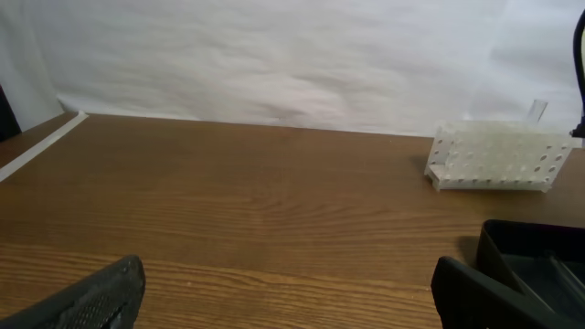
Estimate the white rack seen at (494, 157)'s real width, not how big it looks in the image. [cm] 10.0
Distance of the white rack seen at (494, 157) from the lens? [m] 0.423
